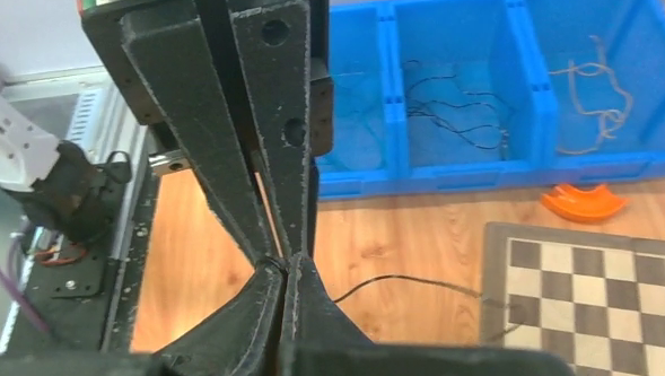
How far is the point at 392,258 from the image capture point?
0.558 metres

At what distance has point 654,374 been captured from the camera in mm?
443

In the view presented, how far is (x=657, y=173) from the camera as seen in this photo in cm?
54.7

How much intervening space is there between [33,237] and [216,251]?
0.259 m

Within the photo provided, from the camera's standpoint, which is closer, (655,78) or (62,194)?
(62,194)

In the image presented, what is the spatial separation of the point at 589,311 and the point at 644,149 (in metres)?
0.229

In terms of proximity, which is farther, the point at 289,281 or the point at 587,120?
the point at 587,120

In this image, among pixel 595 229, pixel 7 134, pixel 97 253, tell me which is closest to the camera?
pixel 7 134

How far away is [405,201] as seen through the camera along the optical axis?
0.598m

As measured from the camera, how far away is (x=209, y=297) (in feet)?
1.821

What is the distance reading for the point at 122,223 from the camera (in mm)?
626

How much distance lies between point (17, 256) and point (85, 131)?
0.212 metres

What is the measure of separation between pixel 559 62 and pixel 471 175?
252 millimetres

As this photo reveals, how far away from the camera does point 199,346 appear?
0.254 feet

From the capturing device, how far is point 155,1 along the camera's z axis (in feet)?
0.413

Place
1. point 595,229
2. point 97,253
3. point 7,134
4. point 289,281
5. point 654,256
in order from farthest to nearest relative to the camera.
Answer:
point 97,253, point 595,229, point 654,256, point 7,134, point 289,281

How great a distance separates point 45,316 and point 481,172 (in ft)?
1.767

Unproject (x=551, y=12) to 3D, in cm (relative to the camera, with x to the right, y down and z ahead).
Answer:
(27.6, -22.1, 63.9)

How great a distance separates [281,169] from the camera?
0.154 meters

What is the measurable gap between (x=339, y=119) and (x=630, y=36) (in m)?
0.369

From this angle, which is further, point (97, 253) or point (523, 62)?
point (97, 253)

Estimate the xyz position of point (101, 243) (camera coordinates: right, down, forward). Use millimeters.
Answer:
(-297, 71, 599)

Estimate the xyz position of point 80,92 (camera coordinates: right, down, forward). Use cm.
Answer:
(-40.9, -15.5, 76.5)
